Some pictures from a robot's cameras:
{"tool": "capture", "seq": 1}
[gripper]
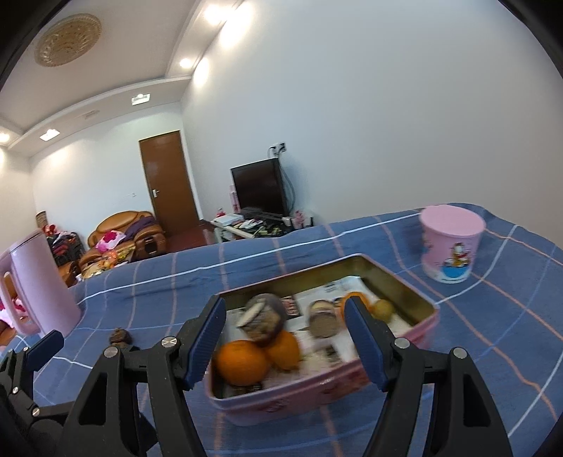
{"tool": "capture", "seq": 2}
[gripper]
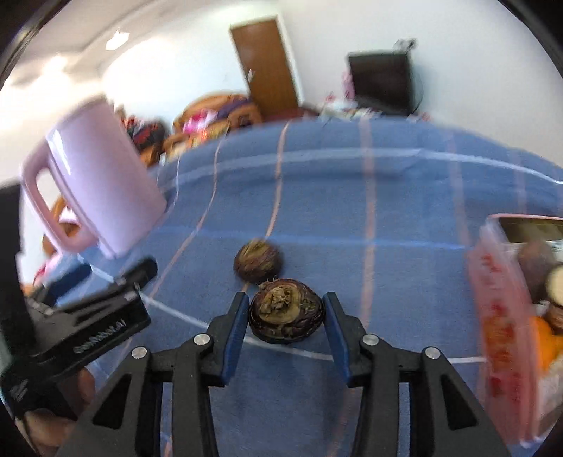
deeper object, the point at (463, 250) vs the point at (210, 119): the point at (210, 119)
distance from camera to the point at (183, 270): 0.19 m
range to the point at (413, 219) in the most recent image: 0.16 m
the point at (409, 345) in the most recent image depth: 0.10 m
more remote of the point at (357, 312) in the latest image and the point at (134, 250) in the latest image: the point at (134, 250) in the latest image
